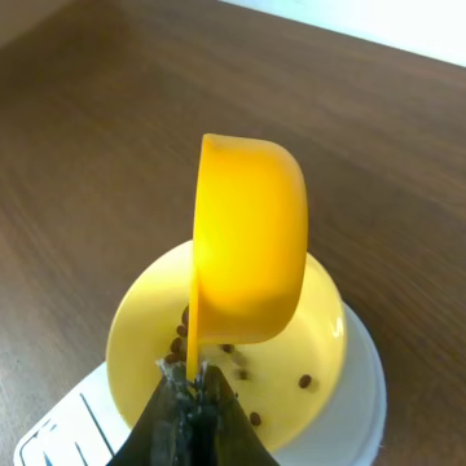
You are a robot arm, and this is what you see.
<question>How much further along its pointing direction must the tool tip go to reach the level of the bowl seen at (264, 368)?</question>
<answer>0.105 m</answer>
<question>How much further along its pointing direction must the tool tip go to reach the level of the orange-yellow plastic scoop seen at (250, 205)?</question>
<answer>0.021 m</answer>
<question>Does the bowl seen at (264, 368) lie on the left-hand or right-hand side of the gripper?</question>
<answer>Right</answer>
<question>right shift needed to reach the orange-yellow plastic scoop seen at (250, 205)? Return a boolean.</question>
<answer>True</answer>
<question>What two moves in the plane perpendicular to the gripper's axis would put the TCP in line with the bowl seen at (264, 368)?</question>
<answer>0.035 m right, then 0.091 m down</answer>
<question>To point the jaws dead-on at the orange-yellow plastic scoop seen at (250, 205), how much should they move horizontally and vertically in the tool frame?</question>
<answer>0.012 m right, then 0.036 m up</answer>
